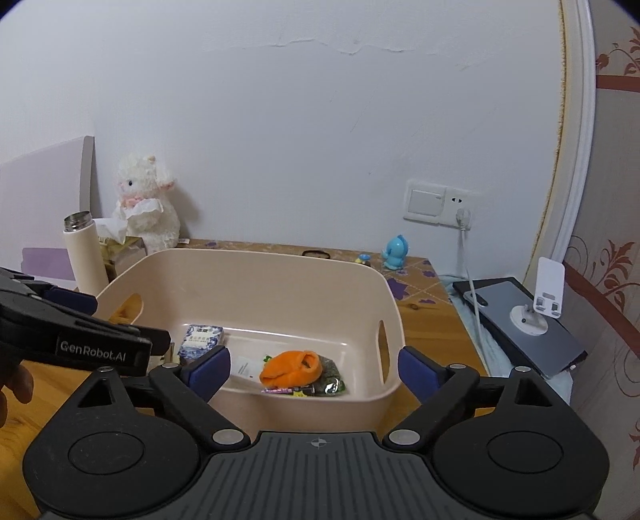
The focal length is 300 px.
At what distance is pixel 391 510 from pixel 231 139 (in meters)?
0.651

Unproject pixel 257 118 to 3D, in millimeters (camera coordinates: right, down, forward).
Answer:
(-127, -331, 538)

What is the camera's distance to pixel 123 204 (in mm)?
516

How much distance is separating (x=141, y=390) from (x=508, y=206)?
761mm

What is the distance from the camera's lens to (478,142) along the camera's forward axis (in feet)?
1.753

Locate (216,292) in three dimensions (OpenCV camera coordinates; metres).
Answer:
(-0.132, 0.016, 0.369)

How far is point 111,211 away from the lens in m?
0.641

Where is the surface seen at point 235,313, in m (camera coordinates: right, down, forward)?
(-0.111, 0.045, 0.383)

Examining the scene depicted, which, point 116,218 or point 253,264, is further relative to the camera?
point 116,218

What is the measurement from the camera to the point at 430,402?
71 mm

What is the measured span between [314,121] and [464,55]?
36.5 centimetres

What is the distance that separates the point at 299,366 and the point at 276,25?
0.618 metres

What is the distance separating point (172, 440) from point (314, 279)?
30.9cm

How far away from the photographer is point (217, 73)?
0.485 m

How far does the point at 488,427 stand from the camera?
2.17 inches

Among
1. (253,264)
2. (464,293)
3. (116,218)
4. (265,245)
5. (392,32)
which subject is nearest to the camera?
(253,264)

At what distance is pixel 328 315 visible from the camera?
1.233 ft

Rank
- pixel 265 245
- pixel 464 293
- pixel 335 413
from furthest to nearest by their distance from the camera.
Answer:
pixel 265 245 > pixel 464 293 > pixel 335 413

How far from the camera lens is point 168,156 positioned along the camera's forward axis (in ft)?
1.890

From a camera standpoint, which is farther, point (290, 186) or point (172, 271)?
point (290, 186)

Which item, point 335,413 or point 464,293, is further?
point 464,293

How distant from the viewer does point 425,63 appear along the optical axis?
461 mm

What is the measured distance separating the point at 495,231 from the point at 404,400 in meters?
0.528
